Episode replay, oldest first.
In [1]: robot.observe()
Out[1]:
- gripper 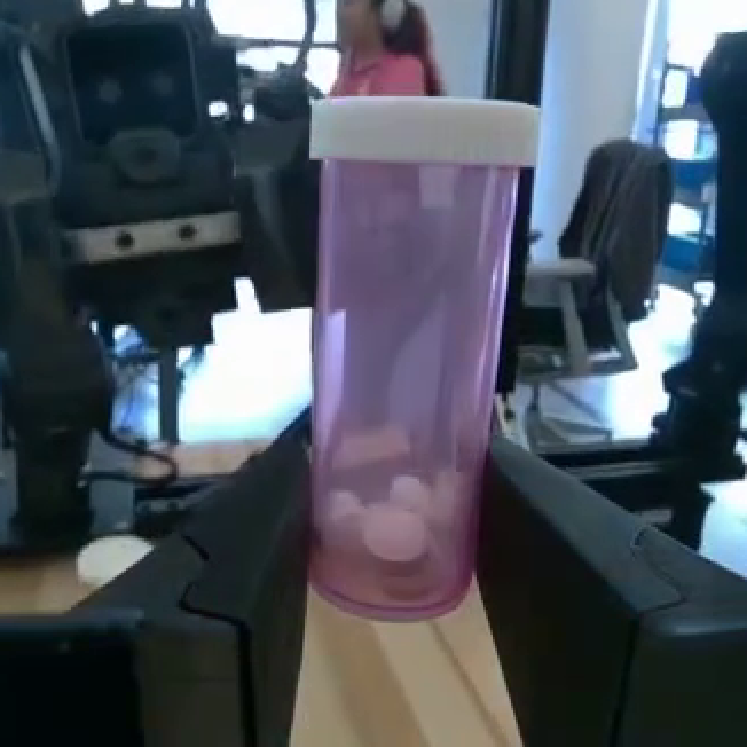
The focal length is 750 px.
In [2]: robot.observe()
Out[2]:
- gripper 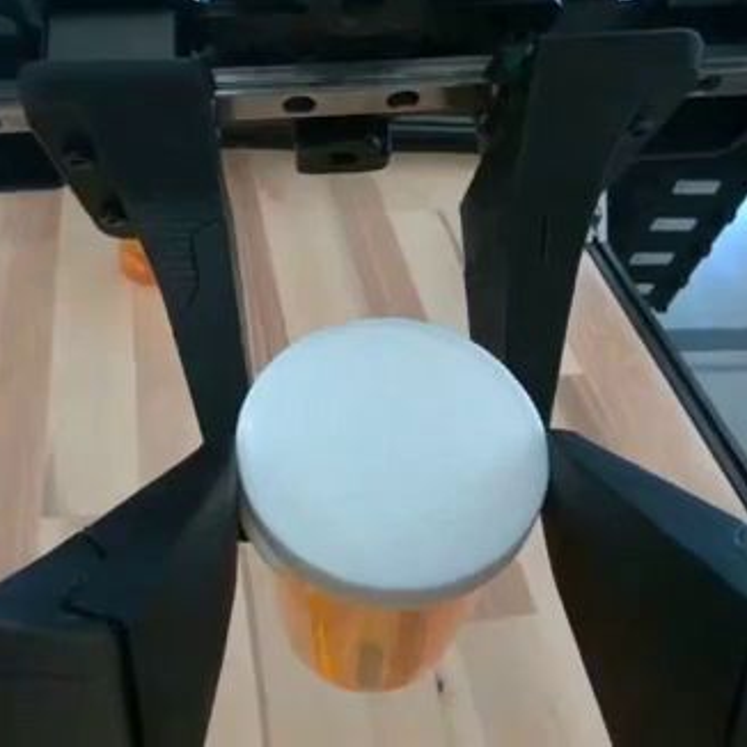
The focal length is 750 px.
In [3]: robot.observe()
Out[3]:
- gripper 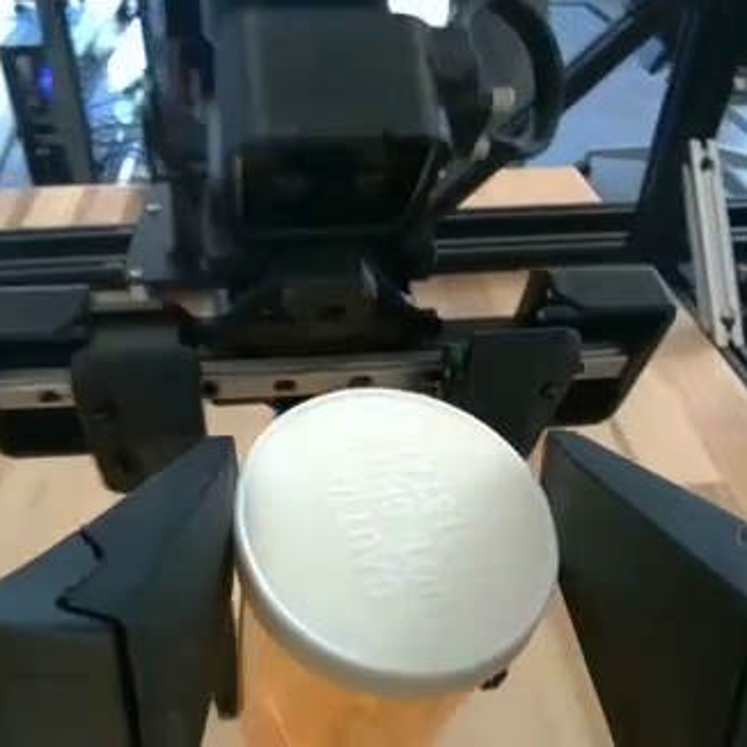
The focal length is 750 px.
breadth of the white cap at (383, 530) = 4.1 cm
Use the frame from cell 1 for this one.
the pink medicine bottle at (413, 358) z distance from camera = 9.2 cm
